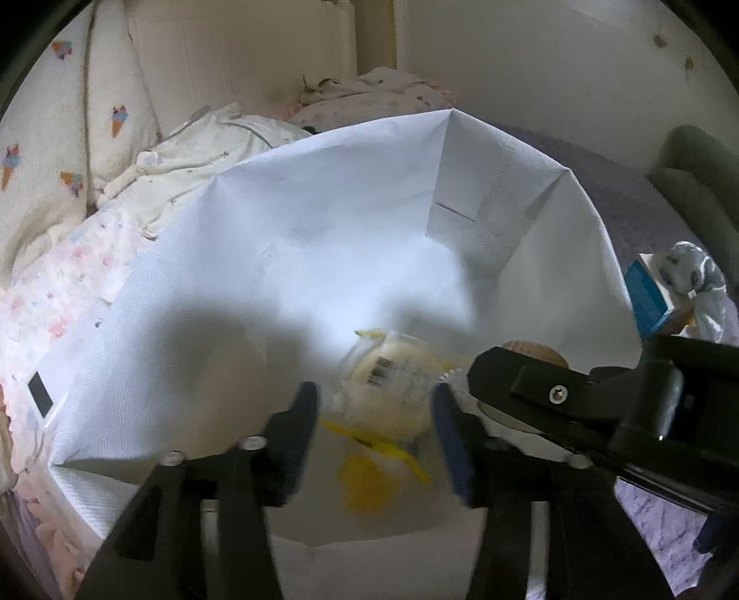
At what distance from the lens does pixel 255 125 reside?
0.322 metres

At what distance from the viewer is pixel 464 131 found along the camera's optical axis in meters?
0.178

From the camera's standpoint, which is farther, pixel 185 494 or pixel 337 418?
pixel 337 418

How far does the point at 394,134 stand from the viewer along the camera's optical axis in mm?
181

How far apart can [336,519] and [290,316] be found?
16.6 cm

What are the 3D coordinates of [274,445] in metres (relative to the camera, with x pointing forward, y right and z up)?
(0.075, -0.029, -0.039)

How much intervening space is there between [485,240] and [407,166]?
10.9 cm

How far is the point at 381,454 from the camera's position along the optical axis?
0.194 m

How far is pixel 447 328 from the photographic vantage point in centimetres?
25.6

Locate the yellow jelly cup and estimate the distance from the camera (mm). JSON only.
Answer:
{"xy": [365, 485], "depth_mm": 184}

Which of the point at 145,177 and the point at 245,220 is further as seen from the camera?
the point at 145,177

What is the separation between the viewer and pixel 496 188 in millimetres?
204

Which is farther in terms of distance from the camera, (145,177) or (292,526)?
(145,177)

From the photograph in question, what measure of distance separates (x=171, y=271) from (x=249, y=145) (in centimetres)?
27.1

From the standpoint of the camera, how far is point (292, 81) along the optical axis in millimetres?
559

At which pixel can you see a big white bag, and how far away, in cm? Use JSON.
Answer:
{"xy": [351, 222], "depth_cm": 24.0}

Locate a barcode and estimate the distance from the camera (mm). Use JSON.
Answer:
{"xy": [380, 371], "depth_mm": 197}

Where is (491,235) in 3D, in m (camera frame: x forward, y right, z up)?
(0.252, 0.117, 0.078)

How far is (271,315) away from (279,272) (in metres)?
0.036

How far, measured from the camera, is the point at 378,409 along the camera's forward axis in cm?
19.0
